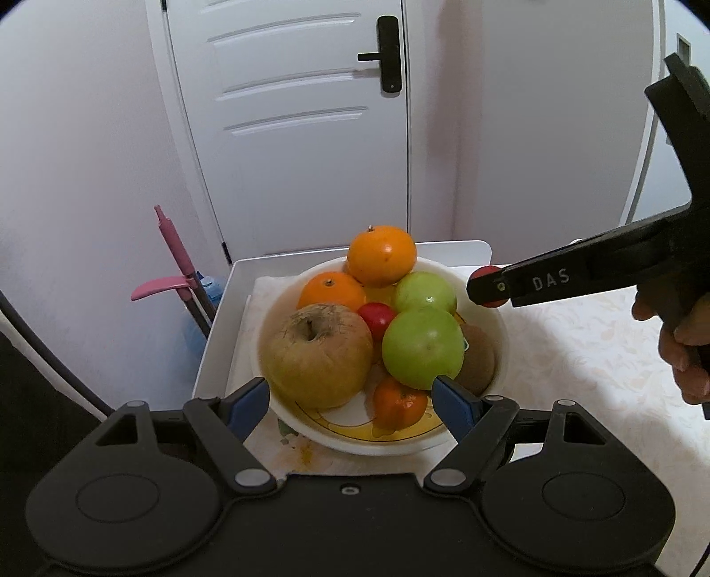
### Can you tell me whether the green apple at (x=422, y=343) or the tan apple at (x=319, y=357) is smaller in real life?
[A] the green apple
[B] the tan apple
[A]

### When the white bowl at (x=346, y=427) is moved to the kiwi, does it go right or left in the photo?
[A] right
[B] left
[A]

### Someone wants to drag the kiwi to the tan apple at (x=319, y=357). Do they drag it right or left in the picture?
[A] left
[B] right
[A]

